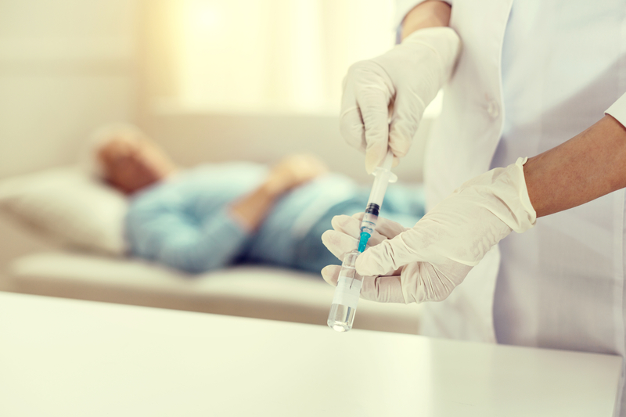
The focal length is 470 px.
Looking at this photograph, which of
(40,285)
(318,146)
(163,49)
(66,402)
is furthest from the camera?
(163,49)

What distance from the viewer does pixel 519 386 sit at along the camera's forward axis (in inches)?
17.8

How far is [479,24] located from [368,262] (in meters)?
0.35

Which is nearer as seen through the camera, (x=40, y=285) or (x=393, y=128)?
(x=393, y=128)

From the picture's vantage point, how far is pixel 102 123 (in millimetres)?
2619

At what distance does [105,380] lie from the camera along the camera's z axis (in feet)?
1.46

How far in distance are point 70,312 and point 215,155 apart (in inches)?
65.0

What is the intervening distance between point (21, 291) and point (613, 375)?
171 centimetres

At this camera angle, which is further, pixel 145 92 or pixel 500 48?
pixel 145 92

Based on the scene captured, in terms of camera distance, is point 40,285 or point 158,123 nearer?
point 40,285

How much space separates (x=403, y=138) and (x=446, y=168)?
17cm

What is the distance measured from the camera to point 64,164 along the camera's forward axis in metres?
2.53

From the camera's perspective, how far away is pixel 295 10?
234cm

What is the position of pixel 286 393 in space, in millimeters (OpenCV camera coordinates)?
(-25, 170, 430)

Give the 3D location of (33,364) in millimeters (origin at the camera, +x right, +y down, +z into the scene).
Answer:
(-281, 157, 471)

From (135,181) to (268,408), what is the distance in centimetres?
166

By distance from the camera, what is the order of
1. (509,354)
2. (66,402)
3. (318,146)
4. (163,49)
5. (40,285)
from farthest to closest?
(163,49), (318,146), (40,285), (509,354), (66,402)

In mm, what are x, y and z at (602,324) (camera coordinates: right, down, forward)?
(336, 135, 544)

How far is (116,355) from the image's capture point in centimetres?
49

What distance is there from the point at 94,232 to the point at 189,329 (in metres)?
1.23

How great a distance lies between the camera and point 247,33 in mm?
2500

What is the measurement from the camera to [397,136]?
56cm

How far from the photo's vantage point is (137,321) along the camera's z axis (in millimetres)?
577
